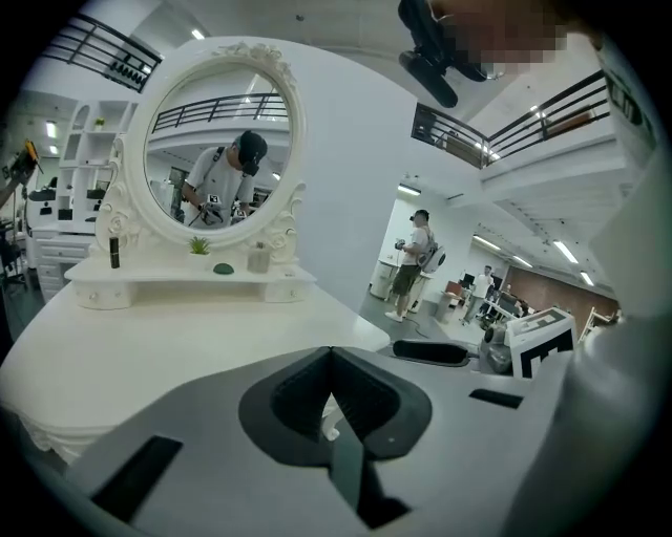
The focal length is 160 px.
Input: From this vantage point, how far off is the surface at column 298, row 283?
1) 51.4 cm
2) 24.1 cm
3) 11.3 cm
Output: 1
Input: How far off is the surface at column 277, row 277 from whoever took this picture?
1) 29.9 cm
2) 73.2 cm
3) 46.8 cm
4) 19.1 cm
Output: 3
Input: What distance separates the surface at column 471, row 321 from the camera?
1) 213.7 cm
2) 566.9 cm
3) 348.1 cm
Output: 3
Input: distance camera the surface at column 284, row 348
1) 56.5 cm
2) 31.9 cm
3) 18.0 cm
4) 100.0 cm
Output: 2
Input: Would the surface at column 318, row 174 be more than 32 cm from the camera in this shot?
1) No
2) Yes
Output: 2
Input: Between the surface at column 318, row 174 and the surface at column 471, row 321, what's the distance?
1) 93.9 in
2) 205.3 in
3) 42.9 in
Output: 2
